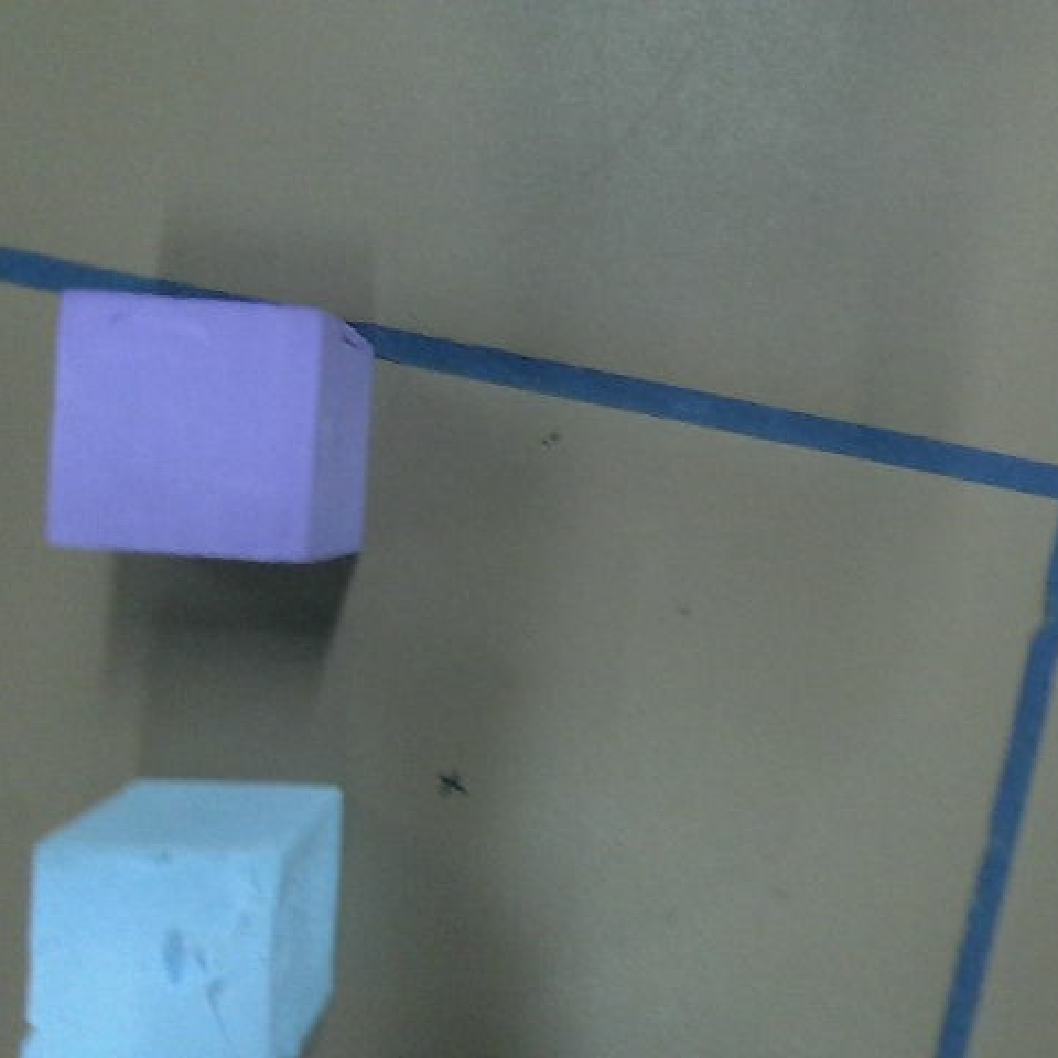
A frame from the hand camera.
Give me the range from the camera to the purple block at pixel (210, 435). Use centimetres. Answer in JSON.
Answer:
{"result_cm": 23.7}
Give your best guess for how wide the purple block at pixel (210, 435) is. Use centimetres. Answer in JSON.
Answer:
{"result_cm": 7.5}
